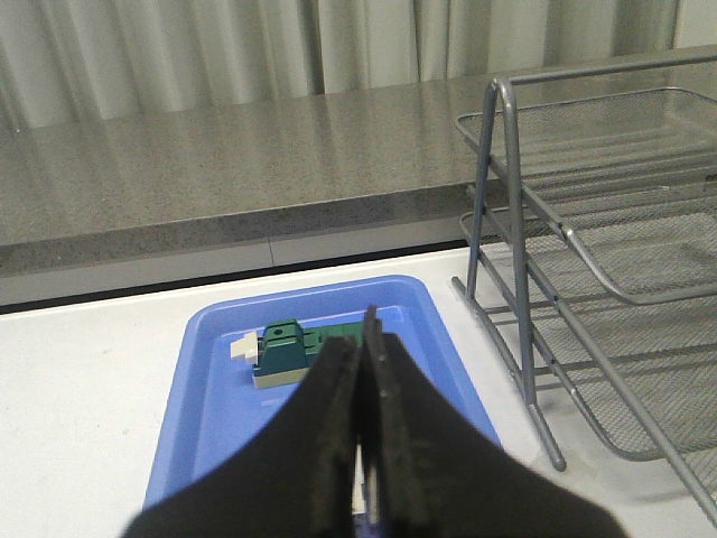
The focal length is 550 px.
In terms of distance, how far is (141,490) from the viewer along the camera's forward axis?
1.455 feet

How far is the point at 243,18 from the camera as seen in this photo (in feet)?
3.55

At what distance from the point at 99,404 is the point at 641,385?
1.641 feet

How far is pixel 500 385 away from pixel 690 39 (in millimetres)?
1119

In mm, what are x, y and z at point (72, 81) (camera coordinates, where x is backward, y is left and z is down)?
(-1147, 595, -337)

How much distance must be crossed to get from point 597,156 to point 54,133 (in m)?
1.02

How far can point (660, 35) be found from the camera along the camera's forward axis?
4.033ft

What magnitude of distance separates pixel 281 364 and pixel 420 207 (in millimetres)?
288

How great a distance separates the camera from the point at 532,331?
1.467 feet

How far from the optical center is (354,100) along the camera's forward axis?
111.8cm

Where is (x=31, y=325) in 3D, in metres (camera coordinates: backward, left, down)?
(-0.671, 0.397, 0.099)

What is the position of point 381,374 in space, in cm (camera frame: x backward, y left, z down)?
(-9.3, -0.4, 2.2)

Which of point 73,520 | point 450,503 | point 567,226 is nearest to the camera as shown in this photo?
point 450,503

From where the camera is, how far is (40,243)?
664 millimetres

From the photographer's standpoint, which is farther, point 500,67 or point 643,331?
point 500,67

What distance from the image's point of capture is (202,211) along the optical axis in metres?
0.69

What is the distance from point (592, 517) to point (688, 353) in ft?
1.72

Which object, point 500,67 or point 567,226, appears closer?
point 567,226

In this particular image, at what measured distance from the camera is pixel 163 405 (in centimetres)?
52.8

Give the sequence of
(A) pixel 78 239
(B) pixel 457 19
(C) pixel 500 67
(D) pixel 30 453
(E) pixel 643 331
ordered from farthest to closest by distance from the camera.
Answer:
(C) pixel 500 67
(B) pixel 457 19
(A) pixel 78 239
(E) pixel 643 331
(D) pixel 30 453

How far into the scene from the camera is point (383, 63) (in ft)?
3.80

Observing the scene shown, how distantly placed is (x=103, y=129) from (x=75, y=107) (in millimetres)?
135

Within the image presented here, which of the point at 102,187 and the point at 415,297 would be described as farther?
the point at 102,187
